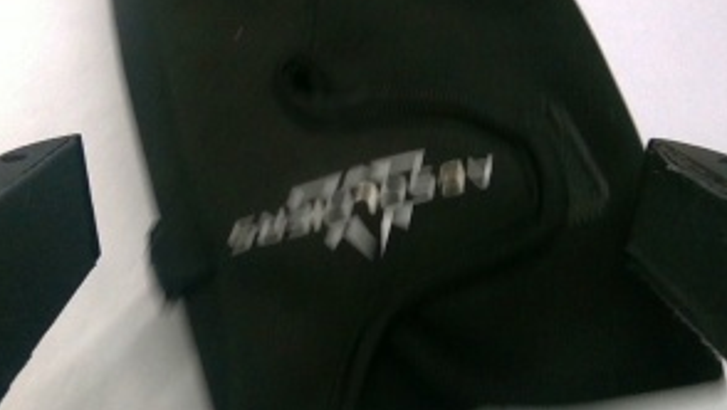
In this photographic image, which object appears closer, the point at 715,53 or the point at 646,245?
the point at 646,245

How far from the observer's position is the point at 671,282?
2.92 inches

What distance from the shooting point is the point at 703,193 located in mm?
68

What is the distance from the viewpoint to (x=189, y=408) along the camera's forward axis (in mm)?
119

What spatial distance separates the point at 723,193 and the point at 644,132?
0.099 m

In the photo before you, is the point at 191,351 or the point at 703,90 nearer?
the point at 191,351

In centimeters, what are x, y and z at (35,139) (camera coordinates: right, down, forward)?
(-8.6, -1.7, 13.4)

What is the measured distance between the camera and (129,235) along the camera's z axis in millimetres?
130

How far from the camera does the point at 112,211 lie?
0.430ft

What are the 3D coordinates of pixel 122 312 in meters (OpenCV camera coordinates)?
(-0.057, 0.025, 0.124)

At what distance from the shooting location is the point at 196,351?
120mm

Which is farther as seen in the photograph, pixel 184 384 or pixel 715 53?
pixel 715 53

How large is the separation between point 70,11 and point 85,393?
0.106 meters

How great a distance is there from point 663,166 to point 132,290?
4.38 inches

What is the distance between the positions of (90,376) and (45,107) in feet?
0.236

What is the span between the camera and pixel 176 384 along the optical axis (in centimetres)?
12.0

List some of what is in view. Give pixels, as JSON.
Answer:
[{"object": "black glove", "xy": [384, 179]}]

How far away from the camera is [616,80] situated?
0.160 metres
